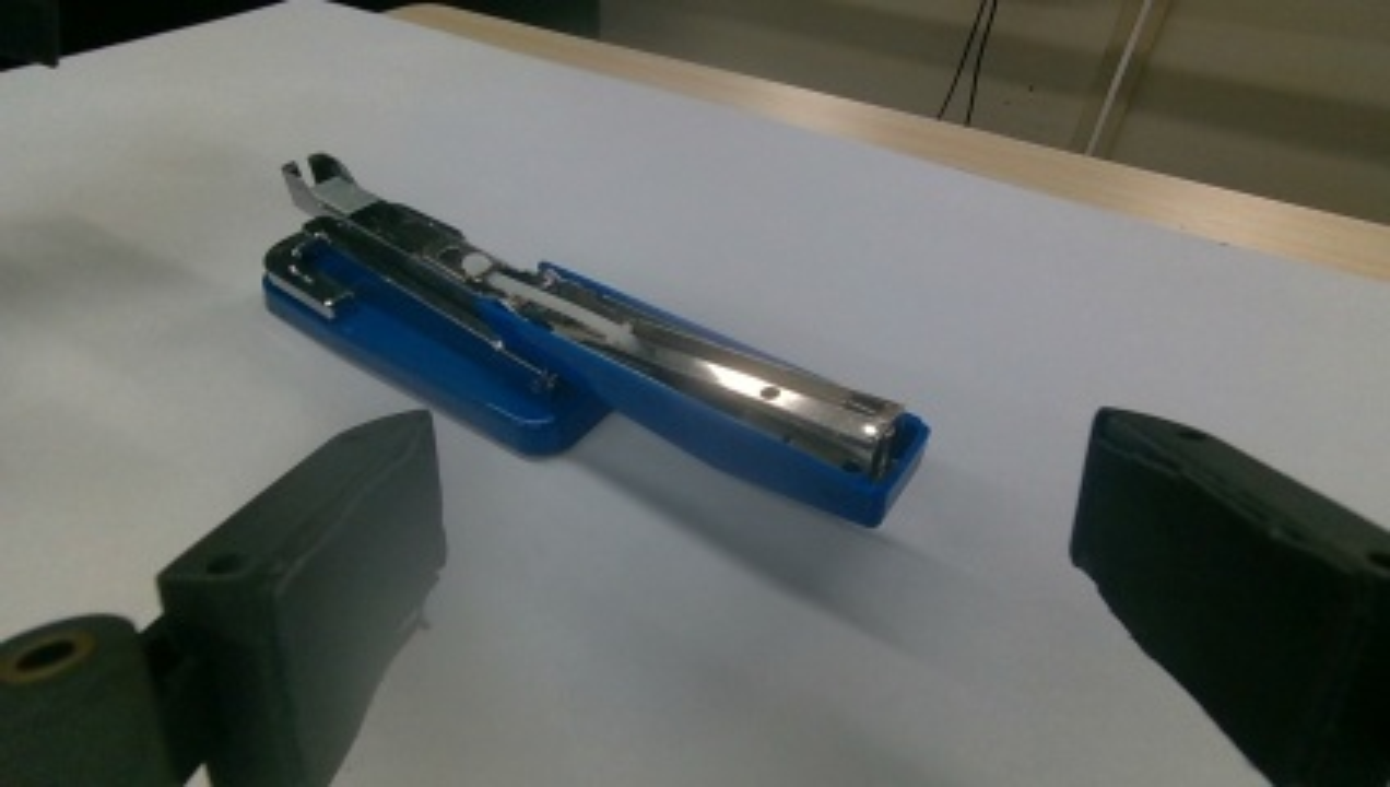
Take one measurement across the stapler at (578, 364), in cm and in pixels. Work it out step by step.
True size: about 4.6 cm
Opposite edges: (540, 454), (612, 289)
Size in the image = sqrt((612 - 540)^2 + (454 - 289)^2) = 180 px
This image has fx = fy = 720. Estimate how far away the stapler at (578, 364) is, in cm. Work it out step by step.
Depth = focal length * true size / size in the image = 720 * 4.6 / 180 = 18.4 cm
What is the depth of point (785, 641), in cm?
14.8
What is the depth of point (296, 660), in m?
0.061
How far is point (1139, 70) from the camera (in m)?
1.164
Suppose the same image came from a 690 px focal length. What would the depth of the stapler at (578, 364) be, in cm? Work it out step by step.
Depth = focal length * true size / size in the image = 690 * 4.6 / 180 = 17.6 cm
